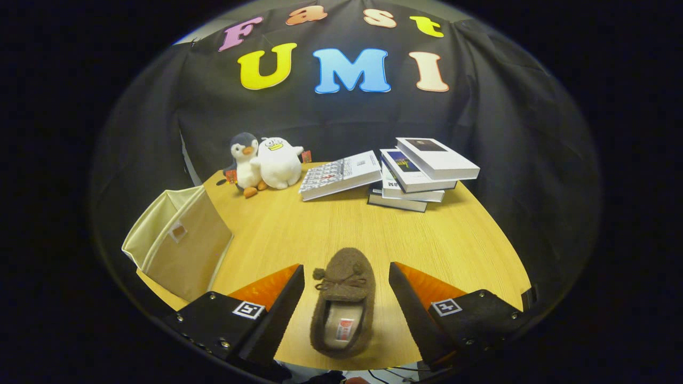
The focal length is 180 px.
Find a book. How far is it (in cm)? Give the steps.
Position in the image: (341, 175)
Edge pixels: (300, 187), (379, 164)
Span in the image = sqrt((379 - 300)^2 + (187 - 164)^2) = 82 px
Real span: about 23.8 cm
Depth = focal length * real span / span in the image = 180 * 23.8 / 82 = 52.2 cm
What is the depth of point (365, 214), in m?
0.439
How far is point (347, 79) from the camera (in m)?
0.593
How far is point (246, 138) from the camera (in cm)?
47.3
